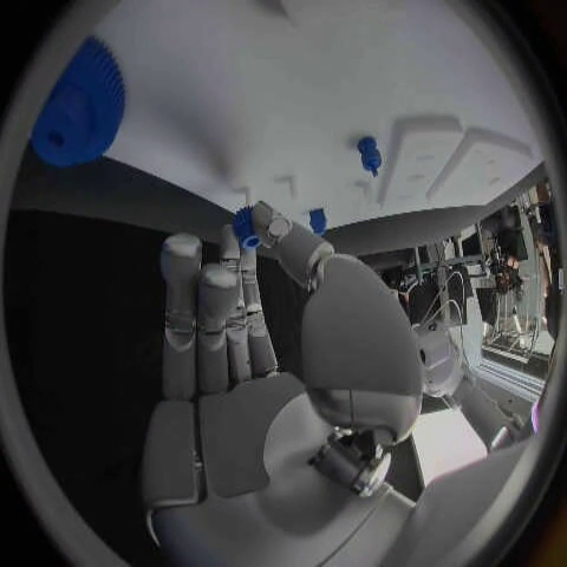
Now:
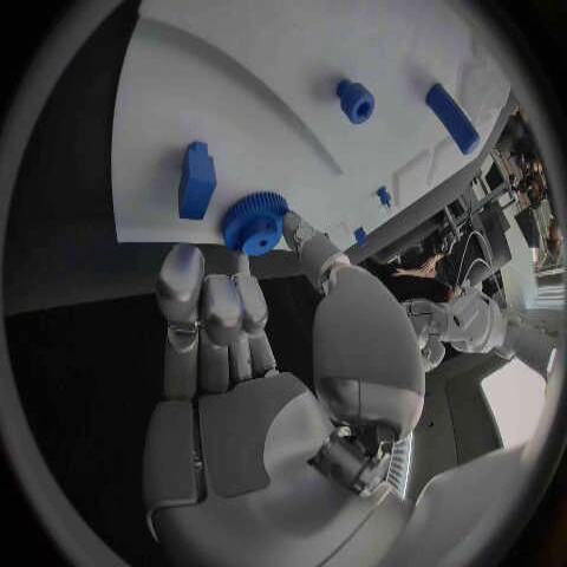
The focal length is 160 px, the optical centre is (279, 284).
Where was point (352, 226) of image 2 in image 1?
[307, 198]
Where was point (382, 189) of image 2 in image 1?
[369, 140]
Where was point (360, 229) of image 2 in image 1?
[319, 211]
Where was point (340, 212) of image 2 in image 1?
[283, 147]
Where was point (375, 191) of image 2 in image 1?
[355, 140]
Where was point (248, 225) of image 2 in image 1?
moved
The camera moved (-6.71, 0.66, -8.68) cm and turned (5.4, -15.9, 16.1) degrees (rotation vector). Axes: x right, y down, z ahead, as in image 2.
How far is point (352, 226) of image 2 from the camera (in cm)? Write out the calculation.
In image 1: (307, 198)
Lens distortion: too large to triangulate
Estimated depth ~ 24.2 cm
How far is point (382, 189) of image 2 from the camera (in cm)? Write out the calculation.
In image 1: (369, 140)
Lens distortion: too large to triangulate
Estimated depth ~ 15.8 cm
